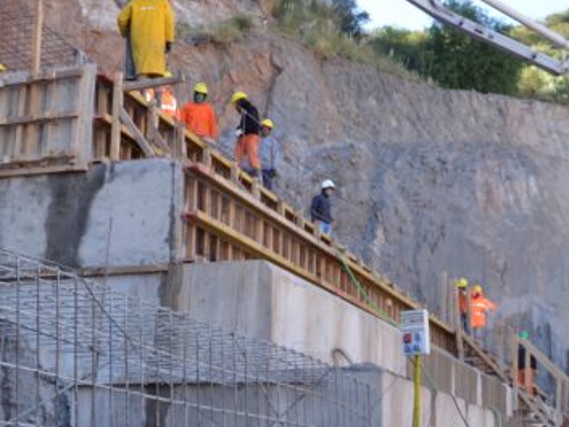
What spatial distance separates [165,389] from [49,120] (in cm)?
389

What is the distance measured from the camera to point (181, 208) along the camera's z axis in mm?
15513

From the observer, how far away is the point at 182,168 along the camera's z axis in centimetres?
1566

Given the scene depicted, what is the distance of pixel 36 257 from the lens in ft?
52.2

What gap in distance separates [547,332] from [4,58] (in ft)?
44.9

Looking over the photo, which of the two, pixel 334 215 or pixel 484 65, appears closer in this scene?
pixel 334 215

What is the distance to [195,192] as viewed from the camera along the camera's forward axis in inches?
632

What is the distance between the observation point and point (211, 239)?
54.0ft

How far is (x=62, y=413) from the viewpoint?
13.2 m

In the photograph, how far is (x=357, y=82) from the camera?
3659 centimetres

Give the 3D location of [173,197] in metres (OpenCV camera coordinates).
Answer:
(-1.20, -0.17, 15.51)

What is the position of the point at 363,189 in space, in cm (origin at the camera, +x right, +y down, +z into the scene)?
(188, -57, 3404)

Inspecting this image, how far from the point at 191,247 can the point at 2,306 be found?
15.1 ft

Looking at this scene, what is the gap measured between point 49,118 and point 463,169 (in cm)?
2035

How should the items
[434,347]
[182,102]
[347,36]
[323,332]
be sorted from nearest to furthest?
1. [323,332]
2. [434,347]
3. [182,102]
4. [347,36]

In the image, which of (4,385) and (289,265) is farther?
(289,265)

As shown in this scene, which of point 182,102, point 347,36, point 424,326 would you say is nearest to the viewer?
point 424,326

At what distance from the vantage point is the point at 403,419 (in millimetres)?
15141

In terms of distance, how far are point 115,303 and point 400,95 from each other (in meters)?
24.8

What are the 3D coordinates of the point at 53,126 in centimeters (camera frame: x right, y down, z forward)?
(-261, -99, 1634)

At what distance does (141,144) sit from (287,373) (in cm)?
419

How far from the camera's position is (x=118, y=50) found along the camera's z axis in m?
31.0

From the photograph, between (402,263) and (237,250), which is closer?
(237,250)
